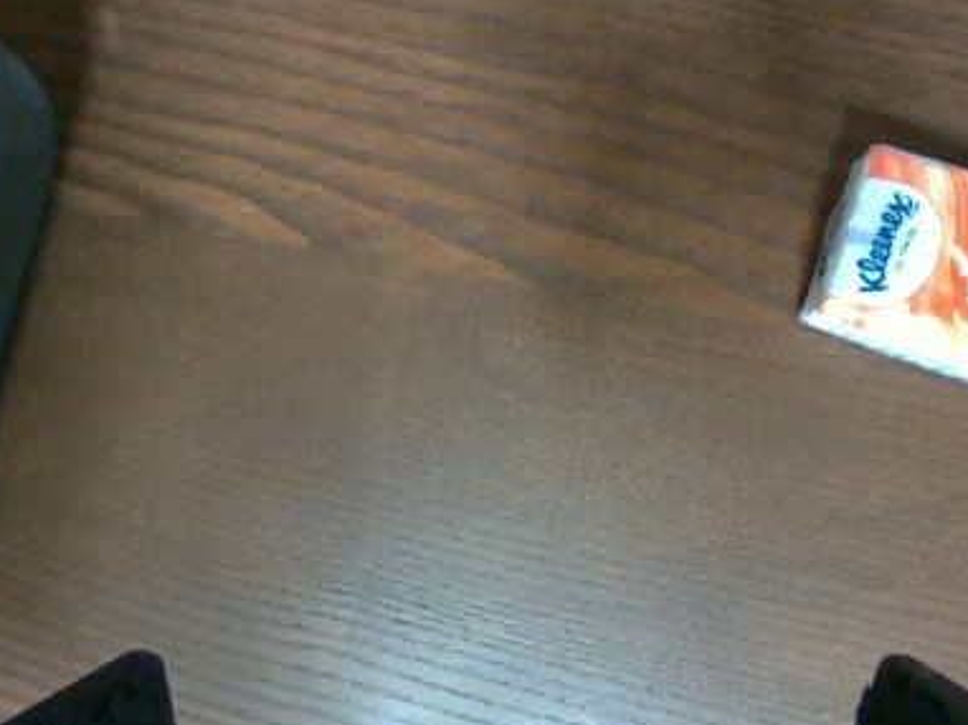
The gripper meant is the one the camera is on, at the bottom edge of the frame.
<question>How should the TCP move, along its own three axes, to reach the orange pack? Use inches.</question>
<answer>5 inches to the right, then 0 inches up, then 6 inches forward</answer>
